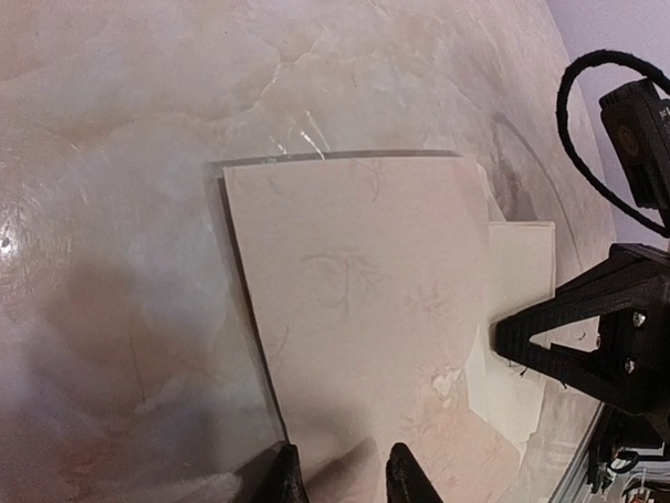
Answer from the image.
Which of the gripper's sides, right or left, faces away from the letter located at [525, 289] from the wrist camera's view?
Left
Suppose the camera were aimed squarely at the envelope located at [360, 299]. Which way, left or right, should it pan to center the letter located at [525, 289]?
Right
